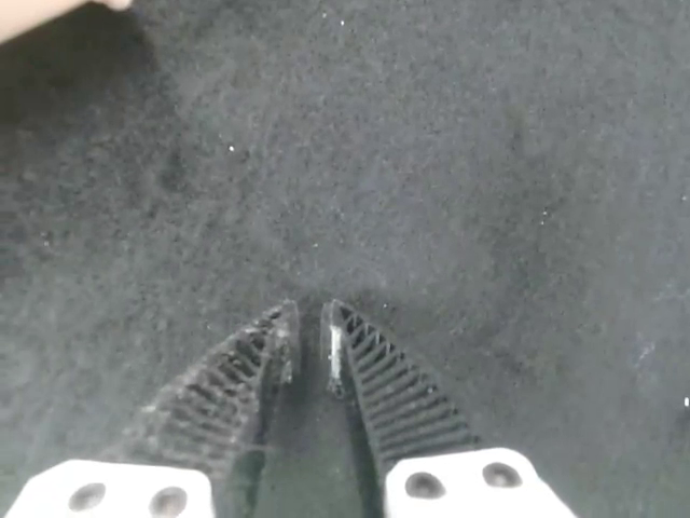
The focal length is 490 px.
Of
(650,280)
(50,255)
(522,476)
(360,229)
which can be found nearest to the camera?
(522,476)

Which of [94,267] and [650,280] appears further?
[650,280]

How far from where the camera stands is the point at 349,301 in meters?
0.138

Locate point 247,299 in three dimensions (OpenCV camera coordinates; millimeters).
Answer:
(-24, 13, 130)

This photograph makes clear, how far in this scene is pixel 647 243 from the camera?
16.8cm

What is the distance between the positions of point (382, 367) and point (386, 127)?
72 mm

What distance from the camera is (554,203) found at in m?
0.157

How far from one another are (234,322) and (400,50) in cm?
9.0

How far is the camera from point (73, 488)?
0.070 meters

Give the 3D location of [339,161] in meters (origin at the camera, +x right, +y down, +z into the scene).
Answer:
(0.000, -0.025, 0.137)

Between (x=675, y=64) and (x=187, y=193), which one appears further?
(x=675, y=64)

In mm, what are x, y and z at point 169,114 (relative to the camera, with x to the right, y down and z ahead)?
(-43, -35, 125)

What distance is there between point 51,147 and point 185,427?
0.077 meters

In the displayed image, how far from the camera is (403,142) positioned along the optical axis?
14.3cm

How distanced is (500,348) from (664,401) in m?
0.070

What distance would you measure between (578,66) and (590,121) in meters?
0.018

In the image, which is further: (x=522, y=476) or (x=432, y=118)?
(x=432, y=118)

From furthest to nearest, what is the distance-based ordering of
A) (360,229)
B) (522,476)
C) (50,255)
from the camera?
1. (360,229)
2. (50,255)
3. (522,476)

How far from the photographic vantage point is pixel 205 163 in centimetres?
12.8

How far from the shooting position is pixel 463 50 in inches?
5.82

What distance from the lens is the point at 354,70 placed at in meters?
0.139

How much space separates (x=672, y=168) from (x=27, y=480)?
0.703 feet

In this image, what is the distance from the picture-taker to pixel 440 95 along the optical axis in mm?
146
